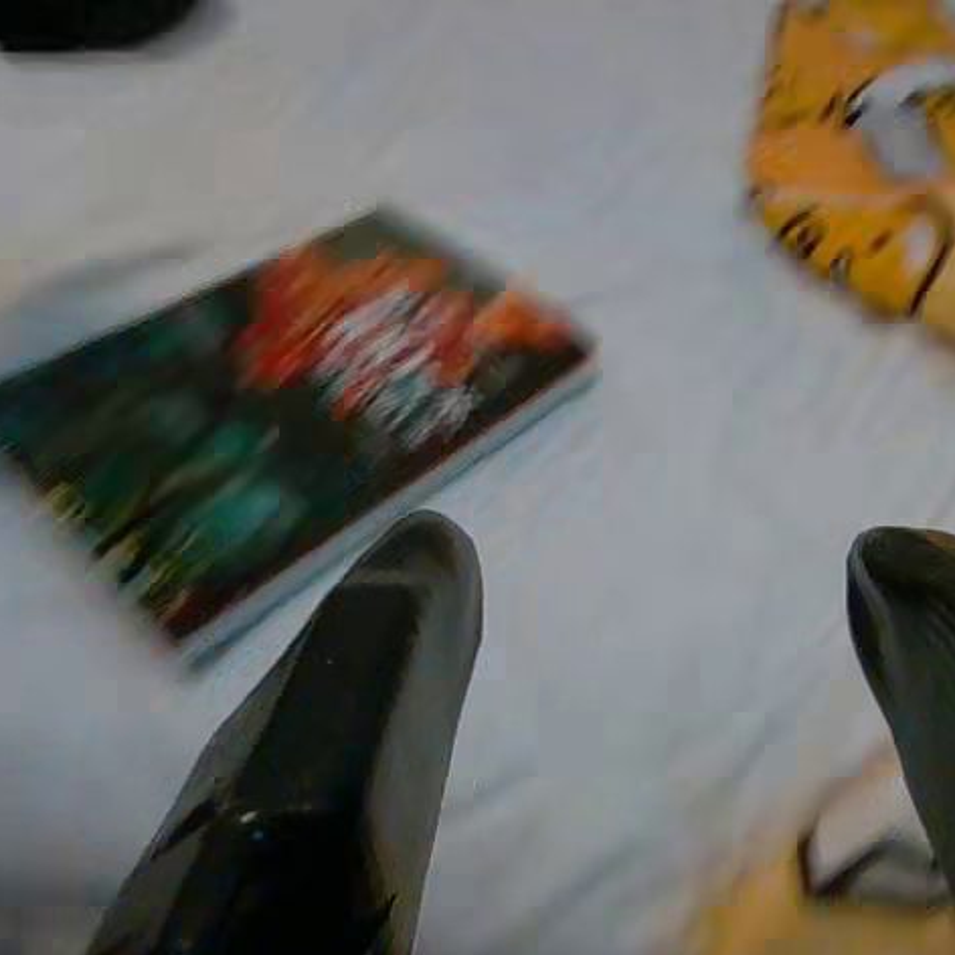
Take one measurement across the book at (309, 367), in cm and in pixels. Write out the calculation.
Actual span ≈ 20.3 cm
Endpoints: (77, 533), (465, 256)
Apparent span = sqrt((465 - 77)^2 + (533 - 256)^2) = 477 px
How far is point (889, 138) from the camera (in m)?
0.533
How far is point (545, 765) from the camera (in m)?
0.270
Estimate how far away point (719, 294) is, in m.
0.426
